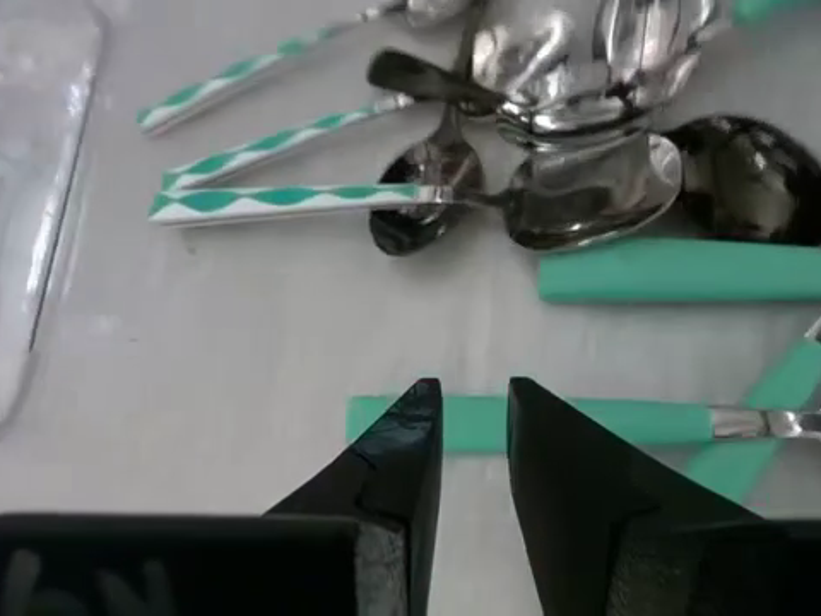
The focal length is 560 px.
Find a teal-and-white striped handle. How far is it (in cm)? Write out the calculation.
Position in the image: (211, 170)
Endpoints: (162, 187), (413, 100)
Size in pixels = √((413 - 162)² + (187 - 100)²) = 266 px
Real size ≈ 11.4 cm
Distance from the camera = focal length × real size / size in pixels = 560 × 11.4 / 266 = 24.0 cm
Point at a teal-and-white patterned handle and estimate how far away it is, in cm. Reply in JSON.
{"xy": [183, 207], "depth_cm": 22.7}
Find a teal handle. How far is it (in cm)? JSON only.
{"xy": [647, 267], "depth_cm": 16.9}
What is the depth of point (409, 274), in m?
0.203
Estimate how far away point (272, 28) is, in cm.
25.3
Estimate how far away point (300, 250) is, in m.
0.219
